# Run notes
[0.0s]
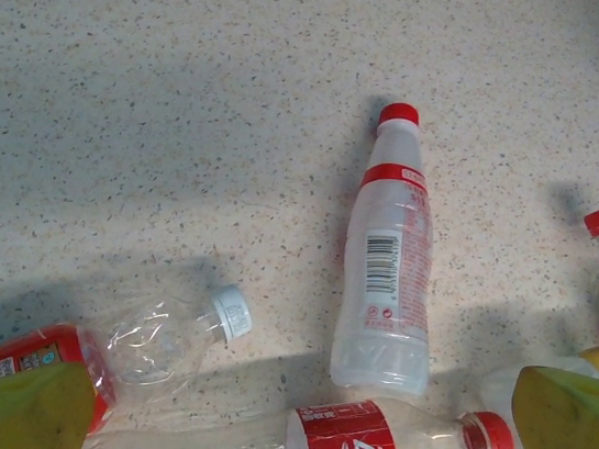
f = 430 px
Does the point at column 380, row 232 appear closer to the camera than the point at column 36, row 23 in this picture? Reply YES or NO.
YES.
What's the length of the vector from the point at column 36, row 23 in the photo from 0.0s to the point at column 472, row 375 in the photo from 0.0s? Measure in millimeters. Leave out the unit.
399
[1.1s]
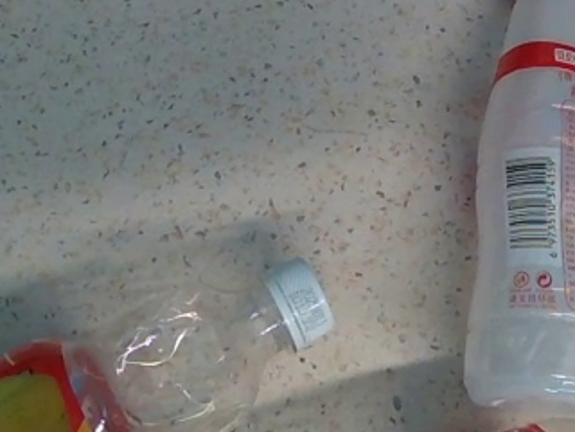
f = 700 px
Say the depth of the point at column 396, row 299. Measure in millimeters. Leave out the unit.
291
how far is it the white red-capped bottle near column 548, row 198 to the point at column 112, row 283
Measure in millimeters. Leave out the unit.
175
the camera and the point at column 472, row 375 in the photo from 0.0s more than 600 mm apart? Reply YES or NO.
NO.
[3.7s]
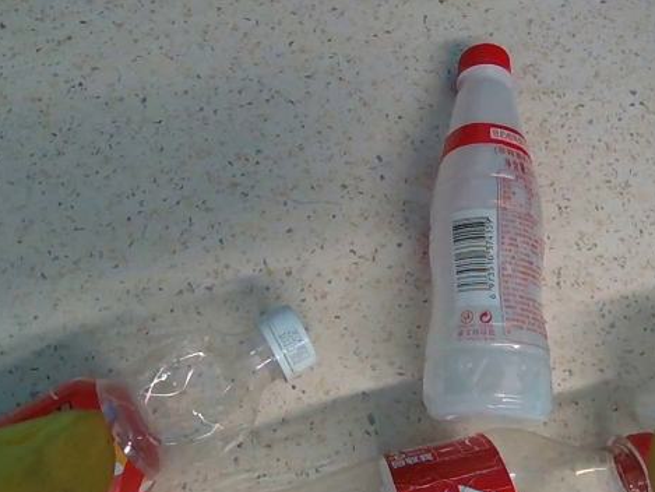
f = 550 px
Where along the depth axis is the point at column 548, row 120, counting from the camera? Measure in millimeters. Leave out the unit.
318
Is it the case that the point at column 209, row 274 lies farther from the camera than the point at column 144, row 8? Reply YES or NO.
NO.
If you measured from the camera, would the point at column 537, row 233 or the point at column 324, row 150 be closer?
point at column 537, row 233
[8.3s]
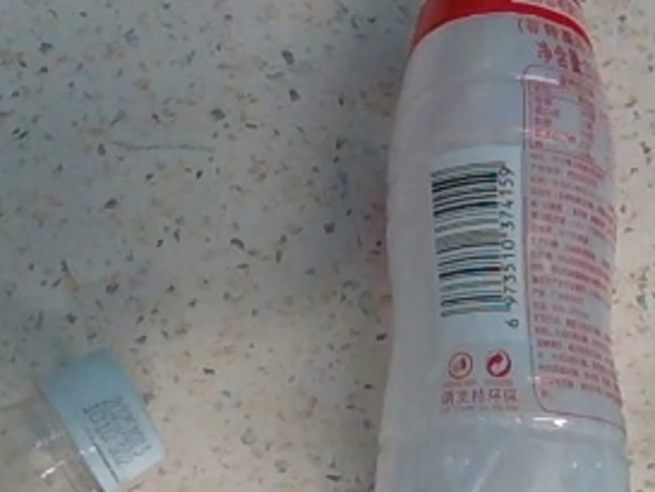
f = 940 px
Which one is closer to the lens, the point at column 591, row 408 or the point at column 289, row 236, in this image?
point at column 591, row 408
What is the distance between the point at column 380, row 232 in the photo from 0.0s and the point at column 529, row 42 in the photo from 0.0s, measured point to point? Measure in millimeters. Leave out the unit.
289
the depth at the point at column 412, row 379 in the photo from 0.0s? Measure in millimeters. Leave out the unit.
227
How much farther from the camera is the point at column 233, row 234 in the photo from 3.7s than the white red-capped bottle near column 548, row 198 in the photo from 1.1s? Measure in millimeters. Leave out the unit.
53
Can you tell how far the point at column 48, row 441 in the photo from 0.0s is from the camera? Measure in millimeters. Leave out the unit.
79
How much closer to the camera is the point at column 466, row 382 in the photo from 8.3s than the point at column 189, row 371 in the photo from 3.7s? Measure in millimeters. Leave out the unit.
77
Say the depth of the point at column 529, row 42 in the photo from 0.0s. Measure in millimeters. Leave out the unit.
408
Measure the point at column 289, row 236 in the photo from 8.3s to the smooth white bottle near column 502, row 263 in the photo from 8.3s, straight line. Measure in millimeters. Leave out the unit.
75
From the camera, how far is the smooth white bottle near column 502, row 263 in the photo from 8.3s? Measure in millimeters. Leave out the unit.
202
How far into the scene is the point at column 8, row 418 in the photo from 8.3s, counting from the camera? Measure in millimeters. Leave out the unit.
214
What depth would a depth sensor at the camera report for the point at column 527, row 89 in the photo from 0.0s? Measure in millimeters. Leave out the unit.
389
